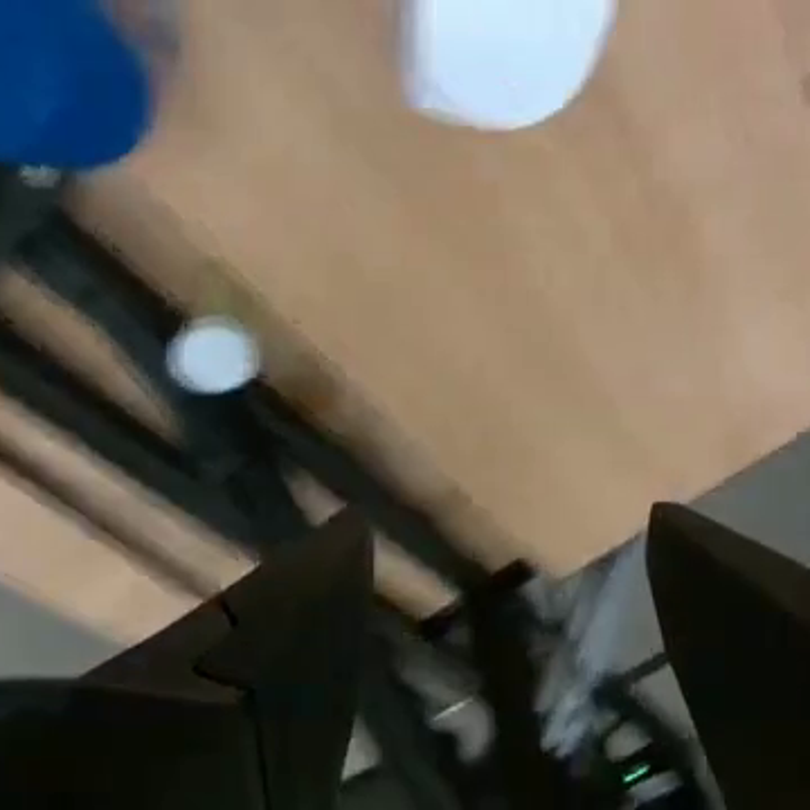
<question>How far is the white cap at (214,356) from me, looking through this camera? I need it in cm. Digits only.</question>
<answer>25.3</answer>
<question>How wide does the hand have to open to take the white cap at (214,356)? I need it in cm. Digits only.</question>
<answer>3.0</answer>
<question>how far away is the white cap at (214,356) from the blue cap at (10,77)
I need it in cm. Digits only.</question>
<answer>12.3</answer>
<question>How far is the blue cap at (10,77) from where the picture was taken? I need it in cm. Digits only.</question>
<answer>13.9</answer>
